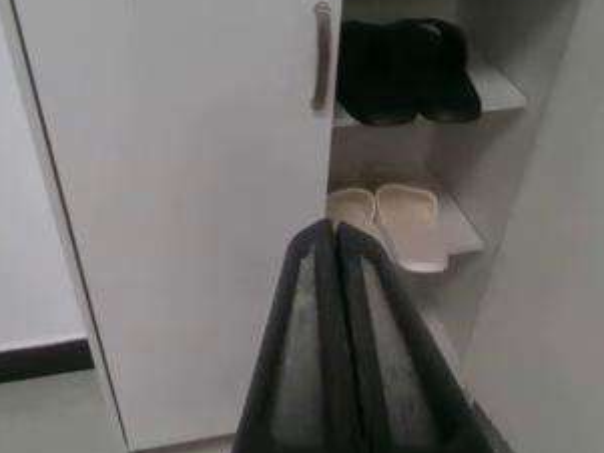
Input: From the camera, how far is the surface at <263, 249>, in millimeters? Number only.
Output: 667
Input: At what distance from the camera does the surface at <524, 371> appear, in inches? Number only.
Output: 34.3
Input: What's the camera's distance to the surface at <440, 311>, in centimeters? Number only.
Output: 103.6
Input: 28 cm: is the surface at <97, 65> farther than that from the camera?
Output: yes
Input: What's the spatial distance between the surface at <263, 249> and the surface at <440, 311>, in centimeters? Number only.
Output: 46.2
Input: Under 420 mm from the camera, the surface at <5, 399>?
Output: no
